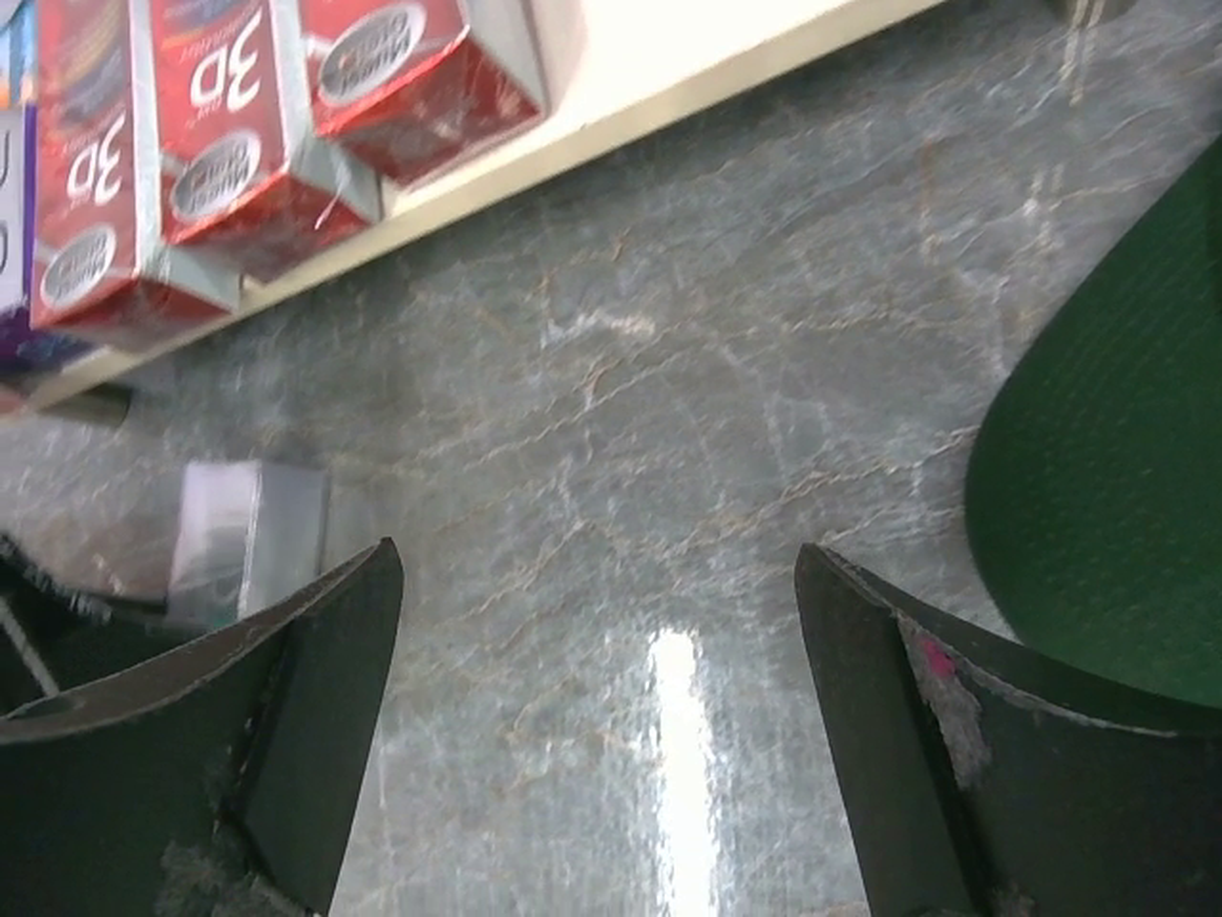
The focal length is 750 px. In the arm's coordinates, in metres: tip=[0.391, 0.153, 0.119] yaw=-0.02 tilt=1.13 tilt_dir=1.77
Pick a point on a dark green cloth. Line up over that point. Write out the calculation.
Dark green cloth: pixel (1127, 516)
Where the gripper would land: (739, 586)
Gap right in the picture: about 0.103 m
Gap up in the picture: about 0.011 m
Picture right, in the arm's axes = (cos(yaw), sin(yaw)) = (cos(-0.02), sin(-0.02)) = (1.000, -0.020)
Picture up, in the arm's axes = (-sin(yaw), cos(yaw)) = (0.020, 1.000)
Move = gap right * picture right + gap up * picture up = 0.103 * (1.000, -0.020) + 0.011 * (0.020, 1.000) = (0.103, 0.009) m
Goal = tip + move = (0.391, 0.153) + (0.103, 0.009) = (0.494, 0.162) m
Length of the move = sqrt(0.103^2 + 0.009^2) = 0.103 m
Lined up before moving (within 0.02 m)? 0.103 >= 0.02, so no
